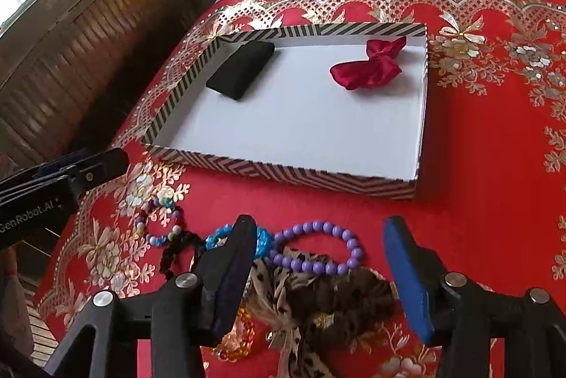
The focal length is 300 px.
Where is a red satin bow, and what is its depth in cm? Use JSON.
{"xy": [367, 68], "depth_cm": 32.2}
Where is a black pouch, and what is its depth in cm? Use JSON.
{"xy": [241, 74], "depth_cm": 38.0}
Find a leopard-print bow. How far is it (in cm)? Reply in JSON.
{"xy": [312, 311], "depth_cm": 19.7}
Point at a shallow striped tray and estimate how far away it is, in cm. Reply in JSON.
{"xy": [293, 172], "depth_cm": 25.5}
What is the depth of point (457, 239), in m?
0.212
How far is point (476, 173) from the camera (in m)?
0.240
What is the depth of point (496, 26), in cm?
34.4
